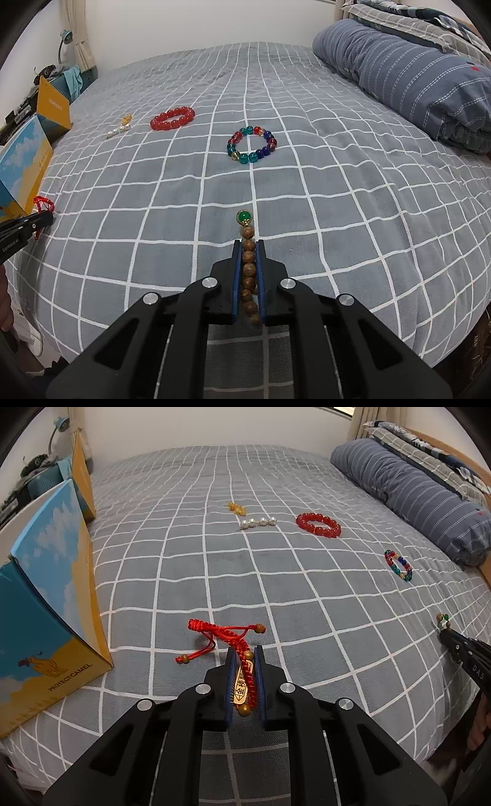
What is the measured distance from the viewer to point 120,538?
0.710 ft

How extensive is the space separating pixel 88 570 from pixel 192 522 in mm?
156

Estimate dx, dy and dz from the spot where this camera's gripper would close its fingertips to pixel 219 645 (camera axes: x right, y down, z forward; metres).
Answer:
(-0.018, -0.007, 0.006)

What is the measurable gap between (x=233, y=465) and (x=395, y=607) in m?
0.758

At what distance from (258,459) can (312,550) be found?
0.774 metres

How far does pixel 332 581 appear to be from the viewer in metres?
0.183

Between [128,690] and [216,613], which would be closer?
[128,690]

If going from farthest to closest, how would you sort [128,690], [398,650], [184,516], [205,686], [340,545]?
[184,516] > [340,545] > [398,650] > [128,690] > [205,686]

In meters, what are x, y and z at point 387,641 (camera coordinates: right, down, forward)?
(0.137, 0.031, 0.139)

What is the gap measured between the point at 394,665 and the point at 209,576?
19.3cm

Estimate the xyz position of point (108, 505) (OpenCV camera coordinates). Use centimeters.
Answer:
(-37.1, -28.3, 35.5)

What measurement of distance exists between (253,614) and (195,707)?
0.331 ft

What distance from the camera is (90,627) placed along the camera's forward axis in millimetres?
107

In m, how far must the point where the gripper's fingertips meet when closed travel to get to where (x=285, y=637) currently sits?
0.037

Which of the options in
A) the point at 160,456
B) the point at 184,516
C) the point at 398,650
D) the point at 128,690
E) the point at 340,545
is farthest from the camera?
the point at 160,456

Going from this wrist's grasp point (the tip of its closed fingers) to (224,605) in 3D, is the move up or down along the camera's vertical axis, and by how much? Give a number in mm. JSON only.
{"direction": "up", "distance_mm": 37}

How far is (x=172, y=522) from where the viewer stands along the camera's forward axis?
24.7cm

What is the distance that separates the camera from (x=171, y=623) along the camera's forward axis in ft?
0.474

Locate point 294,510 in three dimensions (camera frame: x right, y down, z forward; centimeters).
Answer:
(9.1, -17.7, 30.0)

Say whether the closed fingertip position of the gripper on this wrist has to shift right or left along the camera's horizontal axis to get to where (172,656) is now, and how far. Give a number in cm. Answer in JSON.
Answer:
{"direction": "left", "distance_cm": 5.2}

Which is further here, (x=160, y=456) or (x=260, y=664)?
(x=160, y=456)

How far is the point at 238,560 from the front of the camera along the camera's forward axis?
0.630 ft

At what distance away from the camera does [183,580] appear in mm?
172

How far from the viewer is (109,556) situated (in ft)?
0.623

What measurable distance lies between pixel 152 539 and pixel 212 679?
20.4cm

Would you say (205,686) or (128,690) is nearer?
(205,686)

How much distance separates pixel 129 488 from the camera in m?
0.442
